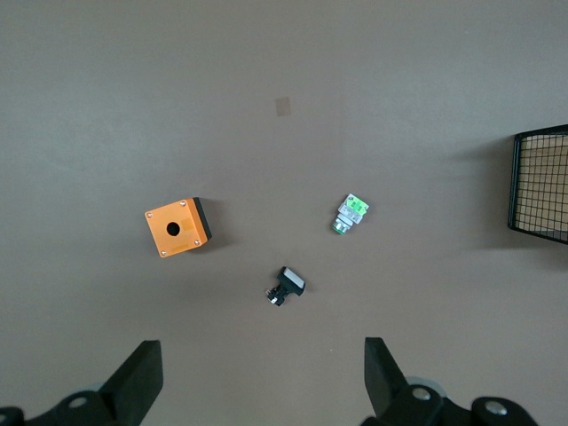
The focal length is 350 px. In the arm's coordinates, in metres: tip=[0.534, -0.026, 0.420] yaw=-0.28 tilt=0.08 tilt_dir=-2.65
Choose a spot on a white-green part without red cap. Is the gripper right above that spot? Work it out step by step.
White-green part without red cap: at (351, 210)
Going straight down, the gripper lands at: (295, 217)
Offset right in the image: about 0.093 m
Offset up in the image: about 0.013 m
Image right, in the arm's axes = (cos(yaw), sin(yaw)) = (cos(-0.28), sin(-0.28)) = (0.961, -0.276)
Image up, in the arm's axes = (-sin(yaw), cos(yaw)) = (0.276, 0.961)
Move = offset right * image right + offset up * image up = 0.093 * (0.961, -0.276) + 0.013 * (0.276, 0.961) = (0.093, -0.013) m
Goal = tip + move = (0.534, -0.026) + (0.093, -0.013) = (0.627, -0.039) m
Length of the move = sqrt(0.093^2 + (-0.013)^2) = 0.094 m
Lined up (within 0.02 m)? 0.094 >= 0.02, so no
